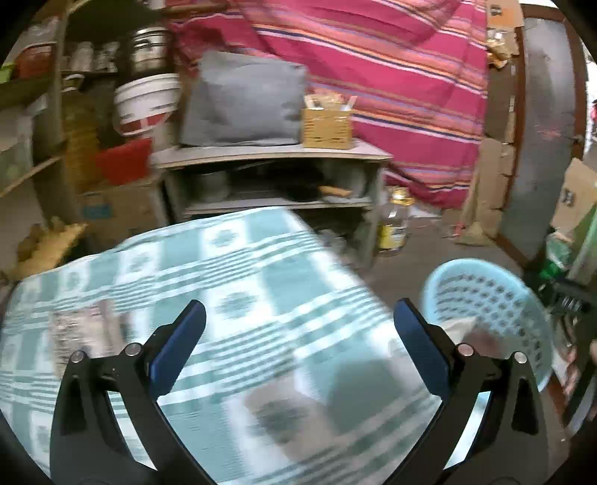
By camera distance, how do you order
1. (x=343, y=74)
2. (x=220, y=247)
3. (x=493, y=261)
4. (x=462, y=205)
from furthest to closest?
(x=462, y=205), (x=493, y=261), (x=343, y=74), (x=220, y=247)

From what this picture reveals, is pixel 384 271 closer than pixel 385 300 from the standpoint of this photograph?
No

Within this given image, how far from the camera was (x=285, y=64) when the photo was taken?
0.604 metres

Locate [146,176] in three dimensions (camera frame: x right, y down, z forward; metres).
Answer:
(-0.507, -0.204, 0.626)

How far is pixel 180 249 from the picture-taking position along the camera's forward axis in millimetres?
354

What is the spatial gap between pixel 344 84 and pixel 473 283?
941mm

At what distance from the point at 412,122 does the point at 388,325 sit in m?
1.127

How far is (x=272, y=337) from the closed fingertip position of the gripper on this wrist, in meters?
0.125

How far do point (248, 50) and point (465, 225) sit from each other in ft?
5.392

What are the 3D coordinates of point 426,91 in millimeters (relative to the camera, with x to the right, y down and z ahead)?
(671, -763, 890)

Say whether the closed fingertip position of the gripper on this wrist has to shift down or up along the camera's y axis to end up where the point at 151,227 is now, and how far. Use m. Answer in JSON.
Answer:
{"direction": "up", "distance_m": 0.067}

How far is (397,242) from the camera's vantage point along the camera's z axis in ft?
3.563

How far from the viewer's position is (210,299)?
0.272m

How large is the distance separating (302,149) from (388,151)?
0.603 m

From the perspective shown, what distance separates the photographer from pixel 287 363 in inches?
7.99

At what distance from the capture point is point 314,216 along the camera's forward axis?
1056 millimetres

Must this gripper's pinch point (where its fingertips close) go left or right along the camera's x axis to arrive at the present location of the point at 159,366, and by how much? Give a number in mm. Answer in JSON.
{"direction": "left", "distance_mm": 47}

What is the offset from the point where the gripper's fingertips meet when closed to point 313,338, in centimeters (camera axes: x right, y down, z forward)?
(1.6, 7.2, 9.7)

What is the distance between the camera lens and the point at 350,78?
83.8cm

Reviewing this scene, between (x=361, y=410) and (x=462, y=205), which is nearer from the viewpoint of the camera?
(x=361, y=410)

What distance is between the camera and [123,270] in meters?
0.303

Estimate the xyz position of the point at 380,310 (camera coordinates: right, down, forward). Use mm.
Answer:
(98, 86, 253)

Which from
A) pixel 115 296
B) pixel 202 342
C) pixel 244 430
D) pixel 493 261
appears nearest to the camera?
pixel 244 430

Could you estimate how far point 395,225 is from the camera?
42.00 inches

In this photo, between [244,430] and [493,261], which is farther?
[493,261]

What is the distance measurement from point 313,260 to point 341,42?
3.342ft

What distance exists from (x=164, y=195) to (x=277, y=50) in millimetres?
774
